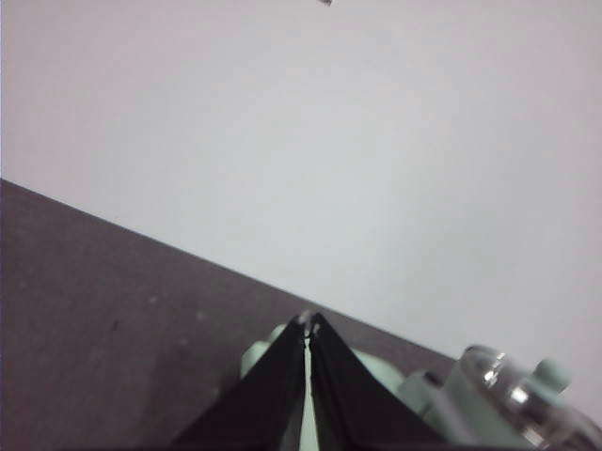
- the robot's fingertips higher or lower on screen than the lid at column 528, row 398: higher
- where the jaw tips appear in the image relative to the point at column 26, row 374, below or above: above
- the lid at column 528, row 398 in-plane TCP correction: 21.8 centimetres right, 24.1 centimetres down
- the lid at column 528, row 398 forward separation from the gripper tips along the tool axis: 23.5 centimetres
